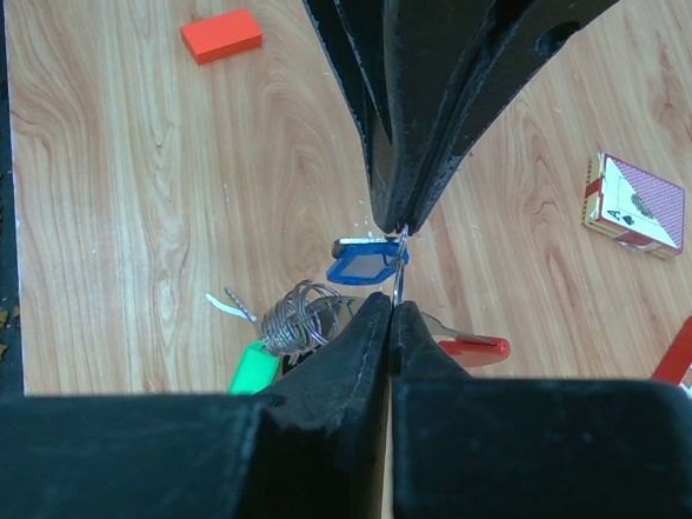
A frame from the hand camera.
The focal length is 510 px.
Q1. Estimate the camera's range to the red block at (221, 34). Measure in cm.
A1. about 35.4 cm

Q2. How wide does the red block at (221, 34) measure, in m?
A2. about 0.030 m

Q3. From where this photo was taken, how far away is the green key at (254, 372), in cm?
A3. about 29.4 cm

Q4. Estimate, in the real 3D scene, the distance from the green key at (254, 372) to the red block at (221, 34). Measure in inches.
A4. about 9.3 in

